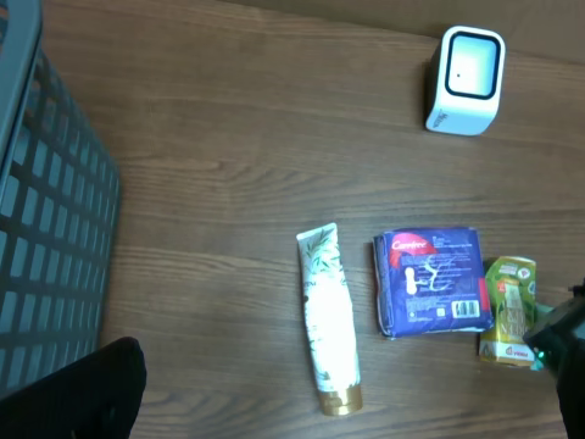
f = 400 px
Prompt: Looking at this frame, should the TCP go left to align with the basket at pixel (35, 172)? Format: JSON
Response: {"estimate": true}

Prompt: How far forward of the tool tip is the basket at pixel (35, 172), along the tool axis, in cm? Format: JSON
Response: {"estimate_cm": 19.5}

